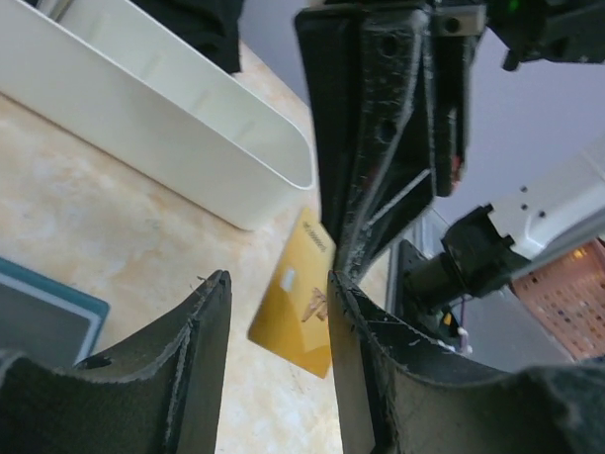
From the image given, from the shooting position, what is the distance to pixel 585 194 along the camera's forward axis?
438 millimetres

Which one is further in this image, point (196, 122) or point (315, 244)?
point (196, 122)

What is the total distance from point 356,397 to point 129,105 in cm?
29.3

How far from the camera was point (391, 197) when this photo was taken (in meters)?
0.205

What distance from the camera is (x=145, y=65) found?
1.266 ft

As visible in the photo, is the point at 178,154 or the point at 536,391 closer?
the point at 536,391

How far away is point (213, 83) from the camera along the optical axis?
1.328ft

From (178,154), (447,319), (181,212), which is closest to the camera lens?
(178,154)

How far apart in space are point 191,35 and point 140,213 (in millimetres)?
263

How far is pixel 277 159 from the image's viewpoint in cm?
45.1

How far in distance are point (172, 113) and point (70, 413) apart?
309 millimetres

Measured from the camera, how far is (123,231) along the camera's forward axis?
0.319 m

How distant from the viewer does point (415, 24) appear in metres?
0.158

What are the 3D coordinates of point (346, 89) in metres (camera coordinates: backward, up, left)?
(-0.181, 0.058, -0.018)

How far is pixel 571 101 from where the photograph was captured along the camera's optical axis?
72.1 centimetres

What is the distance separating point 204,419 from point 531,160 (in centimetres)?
83.4

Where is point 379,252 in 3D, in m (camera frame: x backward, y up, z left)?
(-0.214, -0.013, -0.037)

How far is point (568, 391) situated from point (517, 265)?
0.514 m

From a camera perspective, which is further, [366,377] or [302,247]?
[302,247]

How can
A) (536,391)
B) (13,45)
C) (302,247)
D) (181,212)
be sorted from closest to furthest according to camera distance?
(536,391)
(302,247)
(13,45)
(181,212)

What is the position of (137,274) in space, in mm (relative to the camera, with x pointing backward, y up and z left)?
(-308, -35, 122)

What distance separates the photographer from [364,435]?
0.083 metres

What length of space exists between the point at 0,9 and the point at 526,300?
38.91 inches
